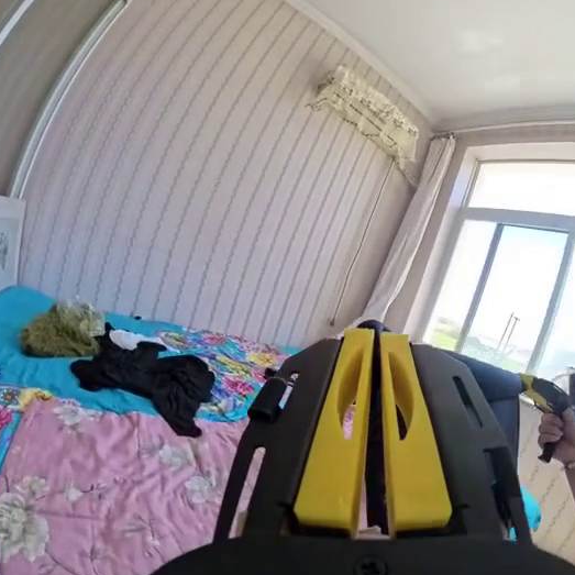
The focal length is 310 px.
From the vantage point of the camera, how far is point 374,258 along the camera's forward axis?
2776 mm

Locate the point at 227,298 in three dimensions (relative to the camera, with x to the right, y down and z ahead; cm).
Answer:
(-44.8, 7.3, 231.8)

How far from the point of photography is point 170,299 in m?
2.16

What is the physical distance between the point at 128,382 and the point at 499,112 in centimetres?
331.3

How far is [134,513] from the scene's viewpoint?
56.2 centimetres

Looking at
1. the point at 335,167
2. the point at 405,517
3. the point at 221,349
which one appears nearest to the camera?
the point at 405,517

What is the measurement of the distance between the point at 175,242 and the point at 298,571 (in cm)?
222.7

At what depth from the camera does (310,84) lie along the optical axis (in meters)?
2.21

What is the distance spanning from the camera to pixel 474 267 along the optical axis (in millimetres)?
2291

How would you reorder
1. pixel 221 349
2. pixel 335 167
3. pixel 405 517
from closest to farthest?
pixel 405 517
pixel 221 349
pixel 335 167

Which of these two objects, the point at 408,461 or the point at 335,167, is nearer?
the point at 408,461

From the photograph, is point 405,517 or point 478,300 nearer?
point 405,517

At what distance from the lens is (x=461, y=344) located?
2185 mm

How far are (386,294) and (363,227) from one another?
0.63 meters

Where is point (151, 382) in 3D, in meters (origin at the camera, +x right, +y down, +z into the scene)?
(-0.572, 0.356, 1.202)

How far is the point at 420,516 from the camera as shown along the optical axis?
0.162 feet

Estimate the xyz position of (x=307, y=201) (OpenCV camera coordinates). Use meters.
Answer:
(0.134, -0.671, 2.422)

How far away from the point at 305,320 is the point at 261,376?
95.8cm

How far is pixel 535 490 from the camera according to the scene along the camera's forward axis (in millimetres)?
1193

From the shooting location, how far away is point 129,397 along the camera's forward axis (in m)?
1.06

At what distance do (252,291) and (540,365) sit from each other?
218.6cm

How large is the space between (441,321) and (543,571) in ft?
8.94
